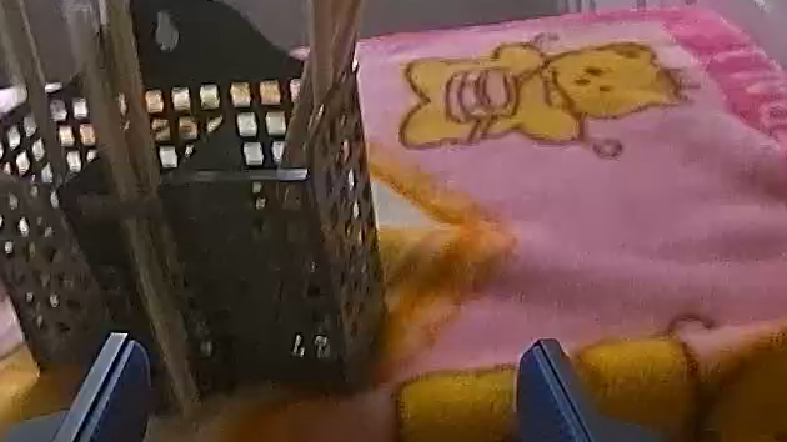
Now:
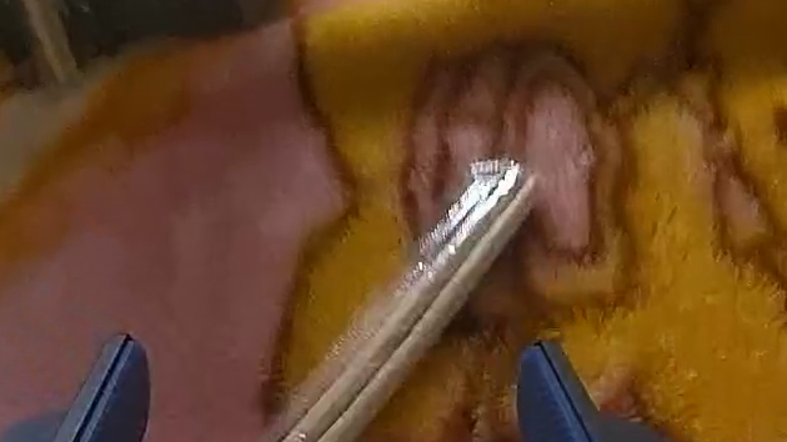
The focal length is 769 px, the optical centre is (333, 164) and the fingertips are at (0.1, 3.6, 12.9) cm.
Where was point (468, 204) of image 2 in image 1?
out of view
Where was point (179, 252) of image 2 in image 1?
out of view
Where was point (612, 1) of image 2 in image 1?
[642, 392]
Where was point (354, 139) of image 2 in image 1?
out of view
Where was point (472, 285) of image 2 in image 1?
out of view
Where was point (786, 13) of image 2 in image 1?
[775, 393]
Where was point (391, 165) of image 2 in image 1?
out of view
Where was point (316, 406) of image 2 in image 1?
out of view
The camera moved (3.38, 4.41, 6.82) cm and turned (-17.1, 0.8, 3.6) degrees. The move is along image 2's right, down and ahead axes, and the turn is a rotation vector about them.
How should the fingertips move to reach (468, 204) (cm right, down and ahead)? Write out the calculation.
Same point in image 1: out of view, so can't triangulate
Estimated depth ≈ 18.0 cm
Right of the camera = (x - centre x) × depth / focal length = (468 - 333) × 18.0 / 769 = 3.2 cm
Down from the camera = (y - centre y) × depth / focal length = (204 - 164) × 18.0 / 769 = 0.9 cm
From the fingertips = (right, down, depth) - fingertips = (3.2, 0.9, 18.0) - (0.1, 3.6, 12.9) = (3.1, -2.7, 5.1) cm
Would the fingertips close on that exact spot? no
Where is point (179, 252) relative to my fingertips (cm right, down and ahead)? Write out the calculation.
Same point in image 1: out of view, so can't triangulate
Estimated depth ≈ 19.6 cm
Right of the camera = (x - centre x) × depth / focal length = (179 - 333) × 19.6 / 769 = -3.9 cm
Down from the camera = (y - centre y) × depth / focal length = (252 - 164) × 19.6 / 769 = 2.2 cm
From the fingertips = (right, down, depth) - fingertips = (-3.9, 2.2, 19.6) - (0.1, 3.6, 12.9) = (-4.0, -1.4, 6.7) cm
Would the fingertips close on that exact spot? no
